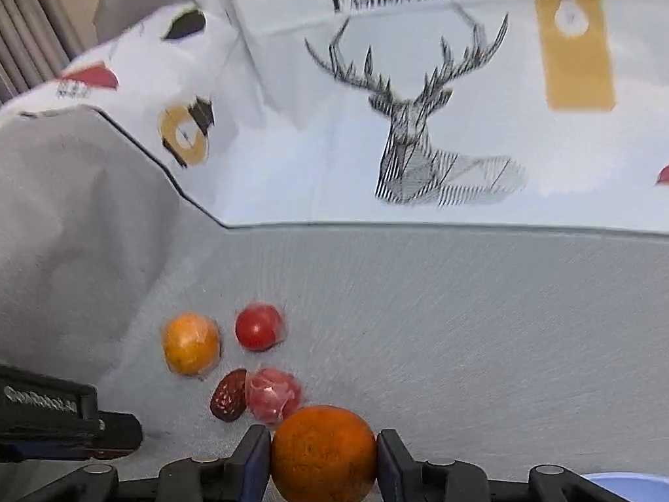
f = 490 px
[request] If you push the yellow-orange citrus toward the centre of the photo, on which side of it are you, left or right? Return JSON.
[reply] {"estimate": "left"}
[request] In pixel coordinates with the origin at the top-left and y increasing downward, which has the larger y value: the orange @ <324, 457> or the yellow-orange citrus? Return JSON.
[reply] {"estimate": "the orange"}
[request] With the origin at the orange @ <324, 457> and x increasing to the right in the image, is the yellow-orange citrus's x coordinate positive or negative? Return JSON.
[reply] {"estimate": "negative"}
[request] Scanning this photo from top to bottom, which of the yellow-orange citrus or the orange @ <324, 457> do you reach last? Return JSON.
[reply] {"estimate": "the orange"}
